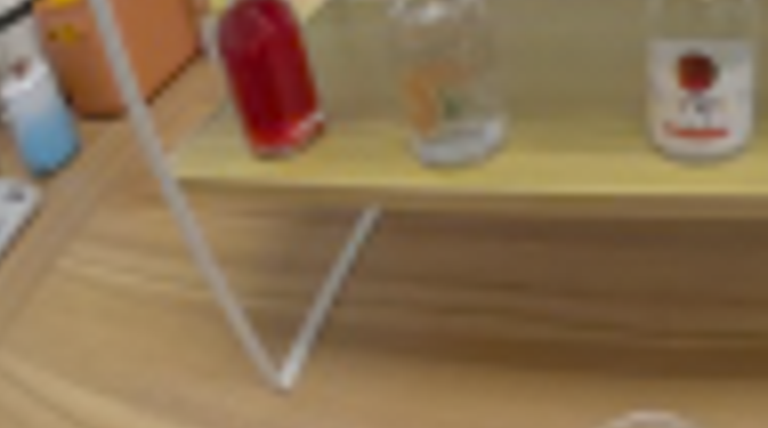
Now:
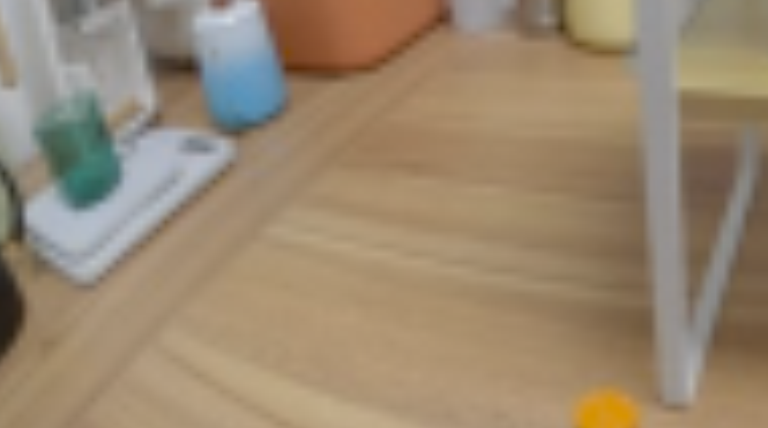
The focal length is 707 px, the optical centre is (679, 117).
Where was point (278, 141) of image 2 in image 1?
[71, 182]
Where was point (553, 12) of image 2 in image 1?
hidden
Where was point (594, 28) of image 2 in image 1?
hidden
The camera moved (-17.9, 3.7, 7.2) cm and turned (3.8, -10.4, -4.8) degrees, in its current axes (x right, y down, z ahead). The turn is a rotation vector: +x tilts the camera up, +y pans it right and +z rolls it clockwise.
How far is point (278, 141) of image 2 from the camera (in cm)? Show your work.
Match in image 1: (71, 182)
Lens distortion: too large to triangulate
Depth by eye ≈ 53.6 cm
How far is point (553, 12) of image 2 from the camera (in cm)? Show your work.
Match in image 1: hidden, so can't triangulate
Depth by eye ≈ 70.3 cm
